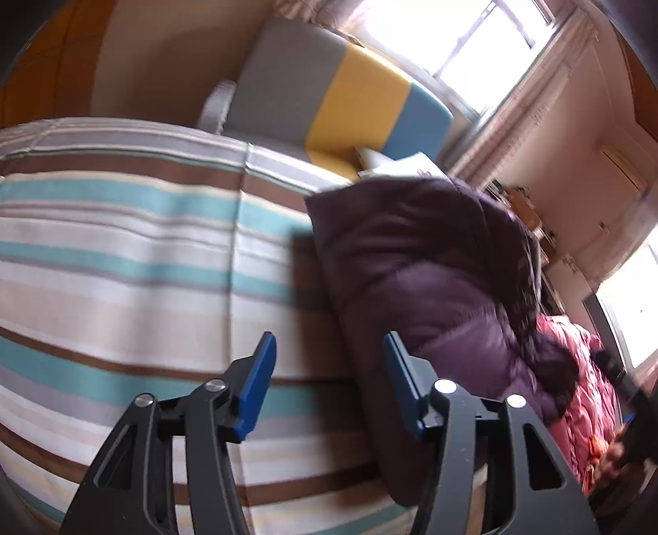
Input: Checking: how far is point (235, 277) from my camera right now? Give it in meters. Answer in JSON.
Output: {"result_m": 0.221}
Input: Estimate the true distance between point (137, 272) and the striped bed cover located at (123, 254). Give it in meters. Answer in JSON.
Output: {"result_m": 0.025}
